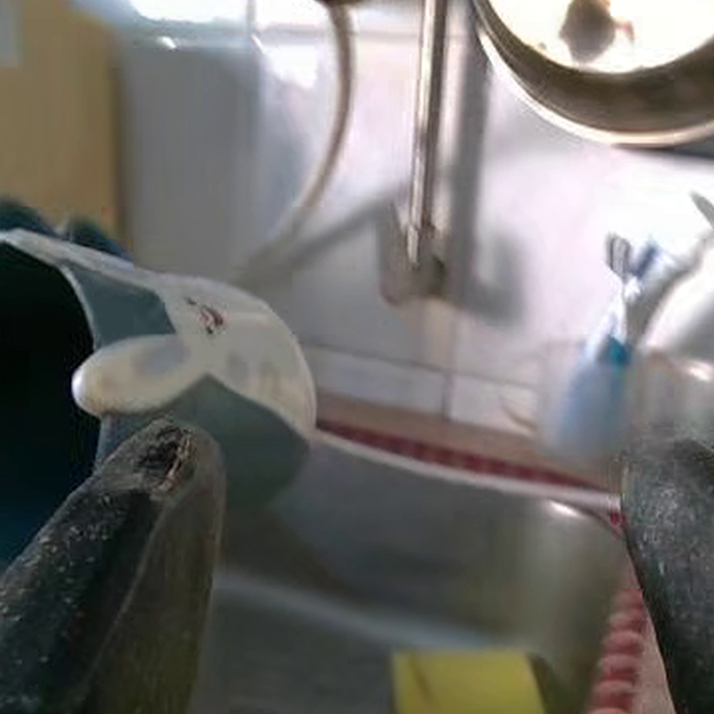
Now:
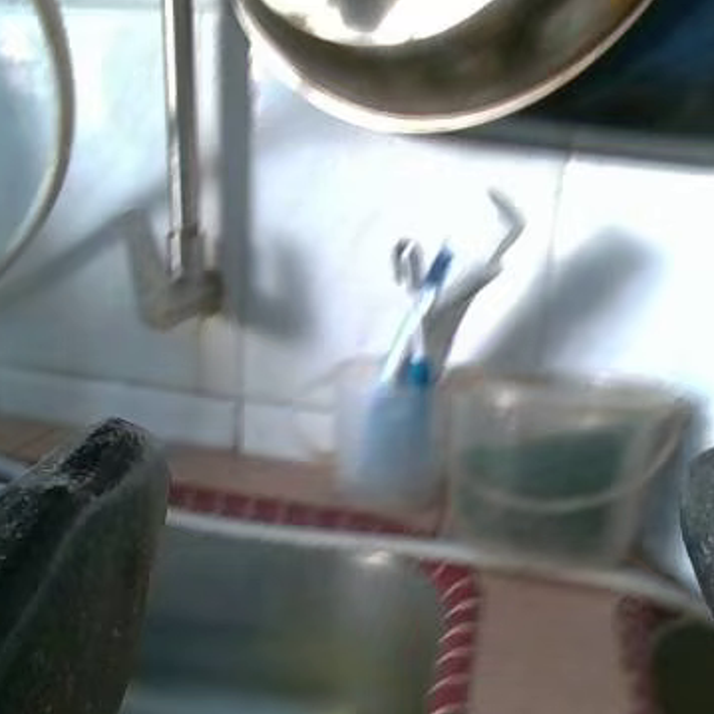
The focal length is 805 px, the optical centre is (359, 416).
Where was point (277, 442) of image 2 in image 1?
[483, 410]
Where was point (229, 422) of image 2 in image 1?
[441, 391]
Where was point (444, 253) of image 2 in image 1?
[647, 250]
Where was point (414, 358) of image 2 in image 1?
[614, 341]
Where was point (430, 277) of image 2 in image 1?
[634, 269]
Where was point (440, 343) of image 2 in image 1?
[639, 328]
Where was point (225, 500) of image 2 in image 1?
[438, 453]
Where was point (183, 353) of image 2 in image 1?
[409, 329]
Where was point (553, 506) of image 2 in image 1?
out of view
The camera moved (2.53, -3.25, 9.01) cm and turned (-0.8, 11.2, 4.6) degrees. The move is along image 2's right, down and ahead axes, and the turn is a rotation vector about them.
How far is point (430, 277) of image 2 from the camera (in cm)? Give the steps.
Match in image 1: (634, 269)
Lens distortion: small
With the camera's turn undone = (634, 269) rotated by (0.8, -11.2, -4.6) degrees = (456, 249)
Disparity in y = 249 - 277 = -28 px
Pixels from centre = 249 - 416 = -167 px
Depth = (focal length · move down - pixels from centre · move ahead) / disparity = (805 · (-3.25) - (-167) · 9.01) / (-28) = (-2616.25 - (-1504.67)) / (-28) = -1111.58 / (-28) = 39.7 cm
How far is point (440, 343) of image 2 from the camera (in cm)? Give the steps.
Match in image 1: (639, 328)
Lens distortion: small
With the camera's turn undone = (639, 328) rotated by (0.8, -11.2, -4.6) degrees = (464, 306)
Disparity in y = 306 - 343 = -37 px
Pixels from centre = 306 - 416 = -110 px
Depth = (focal length · move down - pixels from centre · move ahead) / disparity = (805 · (-3.25) - (-110) · 9.01) / (-37) = (-2616.25 - (-991.1)) / (-37) = -1625.15 / (-37) = 43.9 cm
